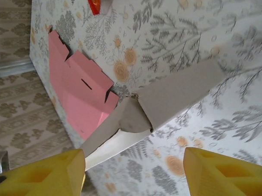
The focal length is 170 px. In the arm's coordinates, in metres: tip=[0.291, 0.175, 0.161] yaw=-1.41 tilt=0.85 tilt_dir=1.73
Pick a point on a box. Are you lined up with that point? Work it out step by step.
Box: pixel (165, 101)
Where the gripper would land if it went straight down: (234, 85)
Error right in the picture ≈ -0.011 m
Error up in the picture ≈ 0.016 m (measured in the arm's xy plane; from this camera angle, the point appears below the landing spot)
Picture right, in the arm's axes = (cos(yaw), sin(yaw)) = (cos(-1.41), sin(-1.41)) = (0.160, -0.987)
Picture up, in the arm's axes = (-sin(yaw), cos(yaw)) = (0.987, 0.160)
Move = error right × picture right + error up × picture up = -0.011 × (0.160, -0.987) + 0.016 × (0.987, 0.160) = (0.014, 0.013) m
Target = tip + move = (0.291, 0.175) + (0.014, 0.013) = (0.305, 0.188) m
Length of the move = √(0.014² + 0.013²) = 0.019 m
Lined up (within 0.02 m)? 0.019 < 0.02, so yes
